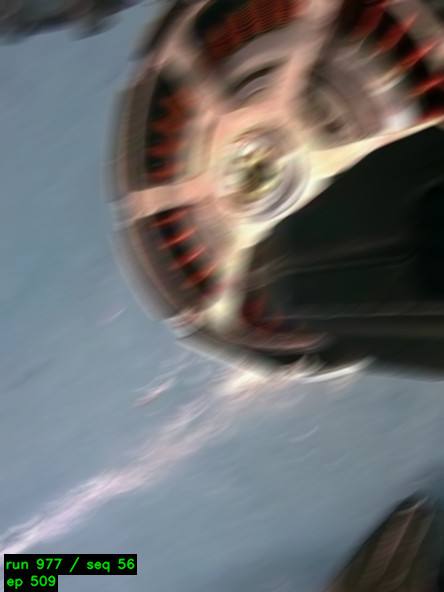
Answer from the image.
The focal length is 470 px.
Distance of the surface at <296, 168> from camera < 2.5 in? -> nope
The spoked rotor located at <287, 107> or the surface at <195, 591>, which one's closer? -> Measured from the camera, the closer of the surface at <195, 591> and the spoked rotor located at <287, 107> is the spoked rotor located at <287, 107>.
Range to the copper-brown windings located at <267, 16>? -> From where the picture was taken, the copper-brown windings located at <267, 16> are about 4.4 in away.
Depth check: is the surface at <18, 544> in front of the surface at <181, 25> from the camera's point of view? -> nope
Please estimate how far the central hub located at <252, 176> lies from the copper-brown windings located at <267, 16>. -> The segment joining the central hub located at <252, 176> and the copper-brown windings located at <267, 16> has a length of 1.4 in.
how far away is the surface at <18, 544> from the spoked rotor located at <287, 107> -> The distance from the spoked rotor located at <287, 107> to the surface at <18, 544> is 11.1 in.
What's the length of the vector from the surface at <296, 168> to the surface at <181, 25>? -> The vector from the surface at <296, 168> to the surface at <181, 25> has a length of 1.7 in.
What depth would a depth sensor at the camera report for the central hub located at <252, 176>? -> The distance between the lens and the central hub located at <252, 176> is 4.6 in.
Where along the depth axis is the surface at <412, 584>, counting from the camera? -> The distance from the camera to the surface at <412, 584> comes out to 4.3 in.
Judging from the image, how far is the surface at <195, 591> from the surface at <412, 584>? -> Between the surface at <195, 591> and the surface at <412, 584>, the distance is 4.6 in.
